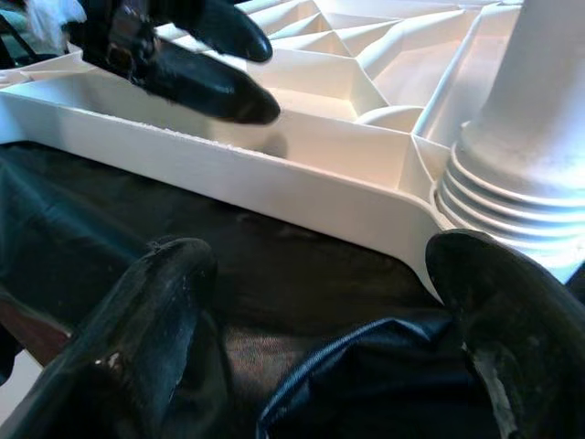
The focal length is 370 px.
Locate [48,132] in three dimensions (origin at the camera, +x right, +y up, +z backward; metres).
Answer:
(-0.149, 0.051, -0.226)

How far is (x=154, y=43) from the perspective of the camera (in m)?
0.146

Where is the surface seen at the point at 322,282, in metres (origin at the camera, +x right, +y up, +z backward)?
(0.012, -0.025, -0.140)

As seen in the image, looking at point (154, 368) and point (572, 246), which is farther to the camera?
point (572, 246)

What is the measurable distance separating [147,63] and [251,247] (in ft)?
0.279

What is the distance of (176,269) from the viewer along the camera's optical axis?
7.8cm

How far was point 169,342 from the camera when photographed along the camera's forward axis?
7.0cm

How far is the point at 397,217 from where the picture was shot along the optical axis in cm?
13.6

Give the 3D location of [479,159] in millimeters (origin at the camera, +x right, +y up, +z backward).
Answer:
(58, 17, -112)

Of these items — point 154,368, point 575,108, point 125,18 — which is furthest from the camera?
point 125,18

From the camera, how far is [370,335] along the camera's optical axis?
0.111 m

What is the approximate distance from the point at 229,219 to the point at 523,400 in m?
0.136

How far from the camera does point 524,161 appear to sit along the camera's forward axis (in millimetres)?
103

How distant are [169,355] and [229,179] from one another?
112 millimetres

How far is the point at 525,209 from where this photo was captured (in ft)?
0.349

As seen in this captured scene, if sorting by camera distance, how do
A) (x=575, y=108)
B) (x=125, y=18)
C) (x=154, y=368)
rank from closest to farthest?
(x=154, y=368) < (x=575, y=108) < (x=125, y=18)

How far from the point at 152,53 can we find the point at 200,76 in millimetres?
20

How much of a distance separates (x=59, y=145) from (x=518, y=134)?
24.5cm

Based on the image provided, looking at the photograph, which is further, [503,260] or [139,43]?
[139,43]

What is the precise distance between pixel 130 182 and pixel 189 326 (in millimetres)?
148

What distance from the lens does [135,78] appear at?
149 millimetres

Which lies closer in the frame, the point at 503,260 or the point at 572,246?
the point at 503,260

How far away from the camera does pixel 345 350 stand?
0.353 feet
